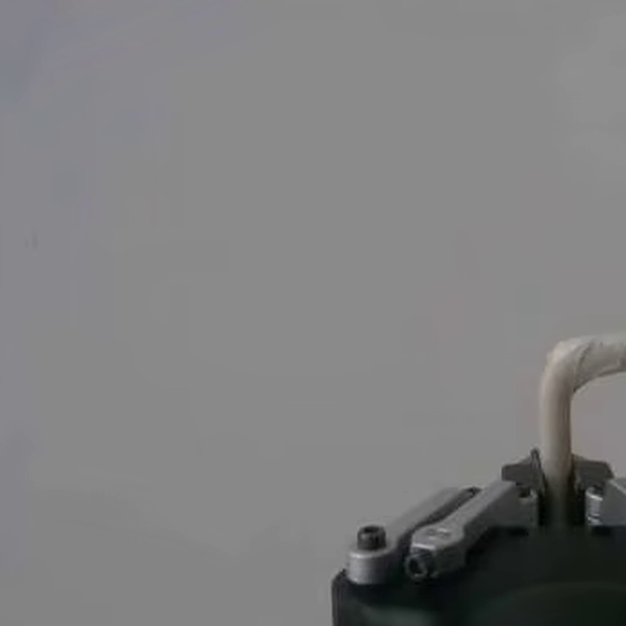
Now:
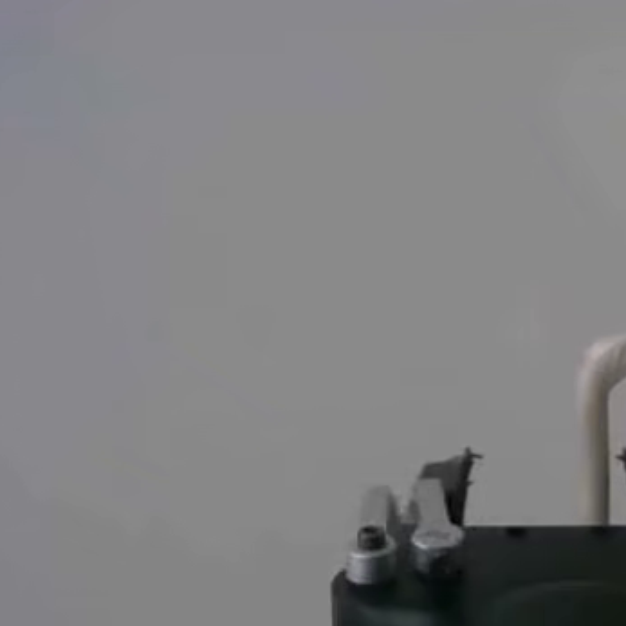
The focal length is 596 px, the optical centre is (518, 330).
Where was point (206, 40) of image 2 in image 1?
[192, 25]
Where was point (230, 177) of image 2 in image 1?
[218, 167]
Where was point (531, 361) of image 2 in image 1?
[528, 356]
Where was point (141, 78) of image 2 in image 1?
[126, 64]
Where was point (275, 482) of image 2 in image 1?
[267, 479]
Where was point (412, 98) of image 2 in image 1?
[405, 84]
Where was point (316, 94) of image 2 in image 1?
[307, 81]
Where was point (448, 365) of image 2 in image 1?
[443, 360]
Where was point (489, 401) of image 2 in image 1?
[486, 397]
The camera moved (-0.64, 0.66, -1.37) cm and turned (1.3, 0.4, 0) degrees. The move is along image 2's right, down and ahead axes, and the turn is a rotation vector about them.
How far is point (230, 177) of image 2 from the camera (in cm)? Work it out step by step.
Same point in image 1: (218, 167)
Lens distortion: small
Corrected for the turn = (218, 167) rotated by (-1.3, -0.4, 0) degrees = (215, 181)
Shift in x = 215 - 230 = -15 px
Pixels from centre = 215 - 518 = -303 px
Depth = (focal length * move right - pixels from centre * move ahead) / shift = (596 * (-0.64) - (-303) * (-1.37)) / (-15) = (-381.44 - 415.11) / (-15) = -796.55 / (-15) = 53.1 cm
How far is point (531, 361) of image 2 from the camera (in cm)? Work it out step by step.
Same point in image 1: (528, 356)
Lens distortion: small
Corrected for the turn = (528, 356) rotated by (-1.3, -0.4, 0) degrees = (524, 370)
Shift in y = 370 - 361 = 9 px, too small to triangulate
Estimated depth ~ 54.0 cm
